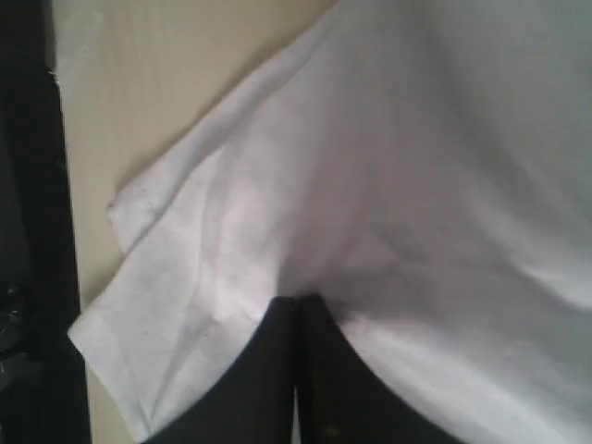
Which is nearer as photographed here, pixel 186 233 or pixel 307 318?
pixel 307 318

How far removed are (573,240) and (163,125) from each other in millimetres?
120

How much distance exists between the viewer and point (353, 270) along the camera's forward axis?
4.55 inches

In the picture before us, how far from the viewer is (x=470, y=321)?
0.333 ft

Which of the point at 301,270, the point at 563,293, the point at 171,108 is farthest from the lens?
the point at 171,108

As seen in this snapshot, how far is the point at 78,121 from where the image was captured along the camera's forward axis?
0.176m

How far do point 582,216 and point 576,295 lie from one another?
16mm

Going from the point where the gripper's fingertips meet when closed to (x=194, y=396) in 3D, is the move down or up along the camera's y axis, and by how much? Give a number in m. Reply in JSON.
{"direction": "down", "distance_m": 0.028}

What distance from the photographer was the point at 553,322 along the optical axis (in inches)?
3.69

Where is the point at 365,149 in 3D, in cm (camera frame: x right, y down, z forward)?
(1.8, -1.4, 11.4)

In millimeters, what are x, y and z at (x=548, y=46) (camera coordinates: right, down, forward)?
(51, -31, 92)

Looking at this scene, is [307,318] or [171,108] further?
[171,108]

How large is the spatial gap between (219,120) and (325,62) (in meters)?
0.037

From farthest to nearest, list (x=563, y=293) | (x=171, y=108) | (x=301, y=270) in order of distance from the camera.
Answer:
(x=171, y=108)
(x=301, y=270)
(x=563, y=293)

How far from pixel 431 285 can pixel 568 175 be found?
0.036 meters

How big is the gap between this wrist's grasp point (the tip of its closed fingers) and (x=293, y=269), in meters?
0.015

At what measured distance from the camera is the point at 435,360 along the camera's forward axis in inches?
4.14

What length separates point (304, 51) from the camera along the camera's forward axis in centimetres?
12.0

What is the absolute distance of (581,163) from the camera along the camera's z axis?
0.294 ft

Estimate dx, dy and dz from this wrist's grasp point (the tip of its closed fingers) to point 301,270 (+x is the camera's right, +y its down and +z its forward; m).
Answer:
(0.002, -0.014, 0.003)

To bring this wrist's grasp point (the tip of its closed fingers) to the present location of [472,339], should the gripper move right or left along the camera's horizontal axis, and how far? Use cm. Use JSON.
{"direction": "right", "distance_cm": 4.0}

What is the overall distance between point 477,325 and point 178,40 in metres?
0.119

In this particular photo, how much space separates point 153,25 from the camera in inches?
5.97

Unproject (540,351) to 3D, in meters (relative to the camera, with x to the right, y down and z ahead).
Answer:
(0.051, 0.030, 0.095)

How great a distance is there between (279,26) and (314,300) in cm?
7.4

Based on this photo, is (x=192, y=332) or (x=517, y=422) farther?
(x=192, y=332)

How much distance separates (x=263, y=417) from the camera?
0.067 metres
